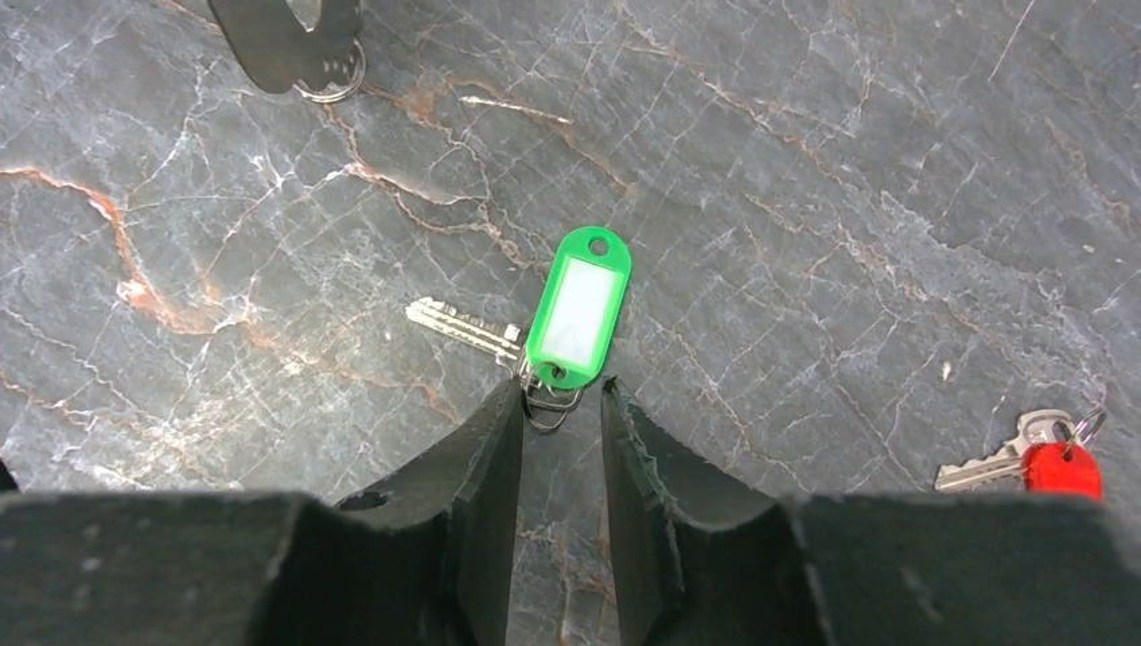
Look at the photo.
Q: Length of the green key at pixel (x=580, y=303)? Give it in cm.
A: ~4.8 cm
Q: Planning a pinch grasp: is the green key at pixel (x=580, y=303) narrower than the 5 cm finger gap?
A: yes
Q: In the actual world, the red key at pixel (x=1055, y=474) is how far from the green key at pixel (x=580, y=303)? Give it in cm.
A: ~15.1 cm
